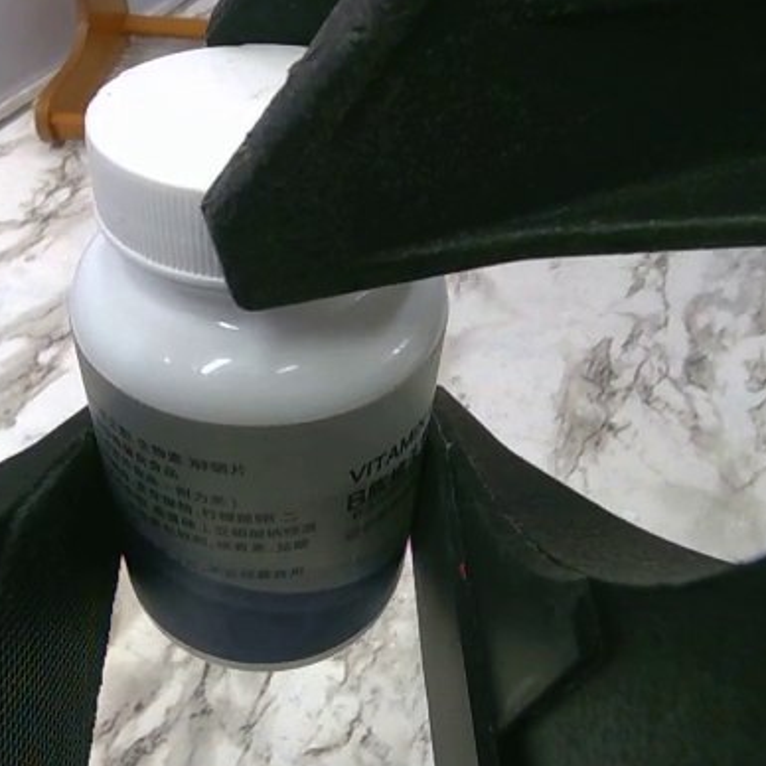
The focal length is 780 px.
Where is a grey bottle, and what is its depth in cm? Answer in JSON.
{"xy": [253, 395], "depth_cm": 8.5}
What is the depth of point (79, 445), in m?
0.110
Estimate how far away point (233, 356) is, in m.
0.085
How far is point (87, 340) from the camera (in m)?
0.093
